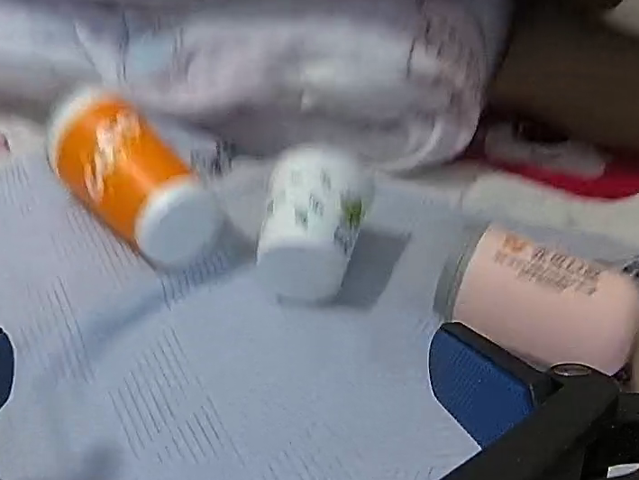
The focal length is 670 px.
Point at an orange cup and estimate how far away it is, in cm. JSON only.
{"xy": [111, 159], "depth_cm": 44.9}
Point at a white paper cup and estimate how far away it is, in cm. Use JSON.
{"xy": [321, 191], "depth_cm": 40.9}
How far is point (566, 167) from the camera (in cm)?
53.4
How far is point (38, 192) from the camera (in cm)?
53.3
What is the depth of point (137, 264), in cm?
45.2
